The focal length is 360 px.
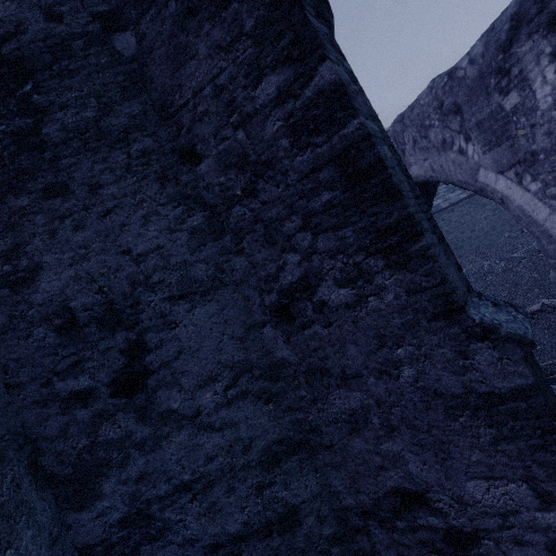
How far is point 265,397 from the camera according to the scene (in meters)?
3.03

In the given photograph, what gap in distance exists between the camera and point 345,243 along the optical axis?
8.35 feet

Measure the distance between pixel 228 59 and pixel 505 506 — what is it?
3608mm

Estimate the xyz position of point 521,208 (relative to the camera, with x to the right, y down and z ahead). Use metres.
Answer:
(3.13, -0.90, 4.53)

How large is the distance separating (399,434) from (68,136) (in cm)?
348

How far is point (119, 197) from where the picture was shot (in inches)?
117

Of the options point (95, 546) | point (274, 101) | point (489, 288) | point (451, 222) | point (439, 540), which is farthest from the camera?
point (451, 222)

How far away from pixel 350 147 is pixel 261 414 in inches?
85.5

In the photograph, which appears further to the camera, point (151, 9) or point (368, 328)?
point (151, 9)

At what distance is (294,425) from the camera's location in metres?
3.05

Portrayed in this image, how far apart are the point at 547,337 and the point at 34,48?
7.86m

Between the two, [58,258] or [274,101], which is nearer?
[274,101]

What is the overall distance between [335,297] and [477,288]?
987 cm

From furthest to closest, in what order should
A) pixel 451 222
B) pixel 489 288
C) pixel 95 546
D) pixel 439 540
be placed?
pixel 451 222
pixel 489 288
pixel 95 546
pixel 439 540

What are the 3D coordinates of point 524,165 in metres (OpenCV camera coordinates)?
(2.94, -1.34, 4.15)

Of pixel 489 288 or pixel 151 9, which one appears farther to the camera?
pixel 489 288

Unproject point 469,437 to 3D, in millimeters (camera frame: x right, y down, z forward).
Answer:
(1255, 1035, 2423)

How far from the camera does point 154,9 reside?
281 cm

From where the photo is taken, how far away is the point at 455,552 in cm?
266

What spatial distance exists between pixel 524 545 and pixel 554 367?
3542 mm

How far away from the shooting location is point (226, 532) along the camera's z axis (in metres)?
2.97

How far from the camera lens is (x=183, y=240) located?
3.01 metres

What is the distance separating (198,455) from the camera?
2969mm
